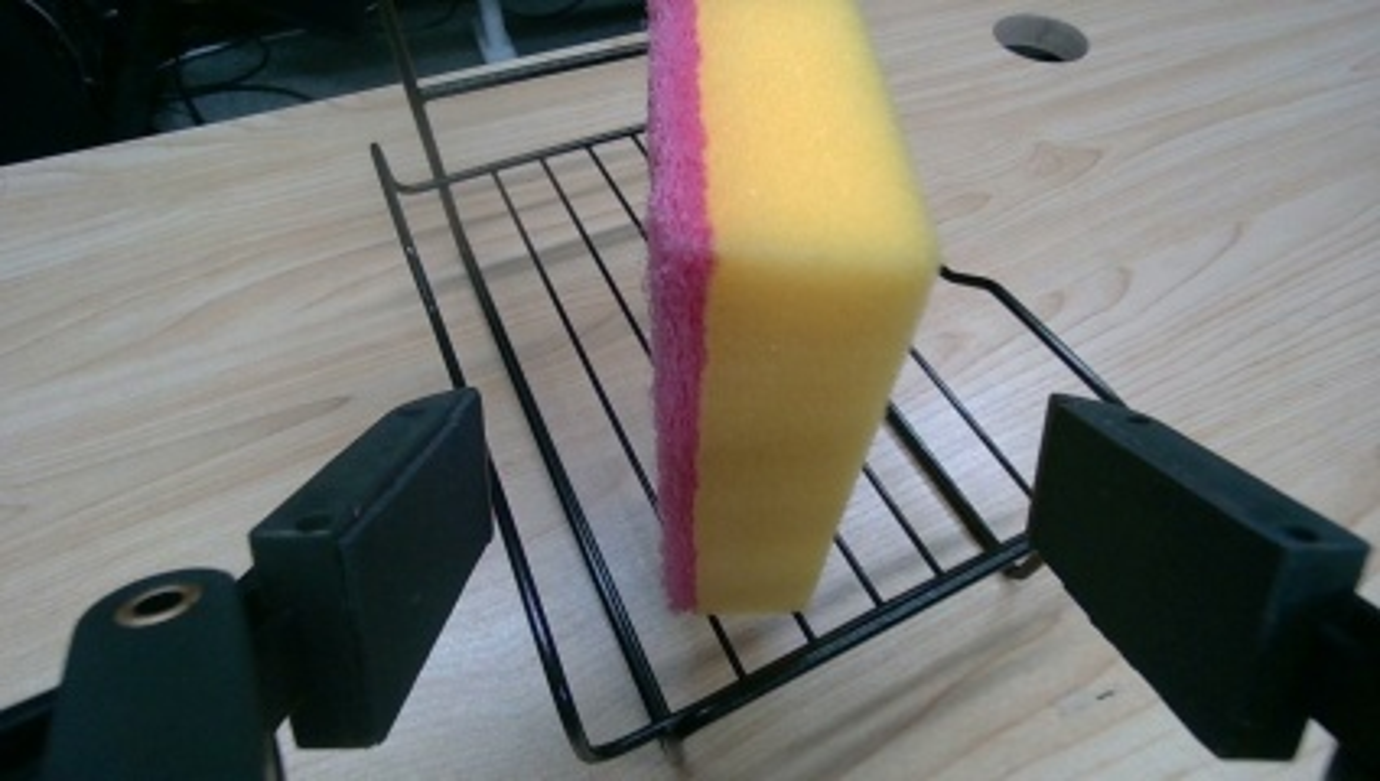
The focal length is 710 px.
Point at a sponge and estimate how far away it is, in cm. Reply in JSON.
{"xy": [792, 265], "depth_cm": 7.2}
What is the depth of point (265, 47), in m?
1.506
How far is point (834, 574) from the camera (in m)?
0.201
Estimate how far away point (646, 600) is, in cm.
19.5
